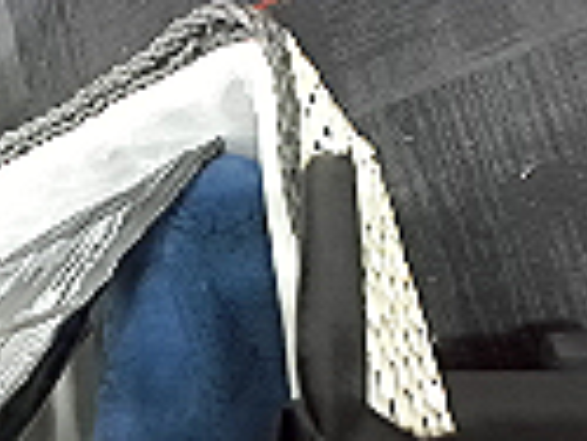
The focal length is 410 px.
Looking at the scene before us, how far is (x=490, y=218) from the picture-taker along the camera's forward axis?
0.590 metres

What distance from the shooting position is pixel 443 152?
23.98 inches

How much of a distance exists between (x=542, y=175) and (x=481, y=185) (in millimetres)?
70

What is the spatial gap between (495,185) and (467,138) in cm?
7.4

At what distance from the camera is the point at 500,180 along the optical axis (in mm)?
584

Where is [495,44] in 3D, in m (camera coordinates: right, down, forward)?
(0.267, -0.235, 0.580)

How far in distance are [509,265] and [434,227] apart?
105 millimetres

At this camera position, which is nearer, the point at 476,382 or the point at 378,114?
the point at 476,382

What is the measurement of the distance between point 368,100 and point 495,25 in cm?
18.4

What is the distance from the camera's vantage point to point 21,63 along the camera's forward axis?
972 mm

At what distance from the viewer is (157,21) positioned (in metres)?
0.793

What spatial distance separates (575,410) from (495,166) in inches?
12.50

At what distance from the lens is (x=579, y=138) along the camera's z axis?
550mm

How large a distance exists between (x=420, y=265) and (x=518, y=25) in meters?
0.342

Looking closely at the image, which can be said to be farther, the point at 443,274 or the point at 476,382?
the point at 443,274

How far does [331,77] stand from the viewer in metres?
0.667

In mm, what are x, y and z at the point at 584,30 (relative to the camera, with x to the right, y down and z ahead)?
(353, -233, 544)

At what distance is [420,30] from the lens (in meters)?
0.615

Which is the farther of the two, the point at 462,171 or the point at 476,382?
the point at 462,171

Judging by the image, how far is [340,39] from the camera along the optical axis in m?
0.659

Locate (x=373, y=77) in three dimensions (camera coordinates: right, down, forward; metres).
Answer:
(0.119, -0.218, 0.641)
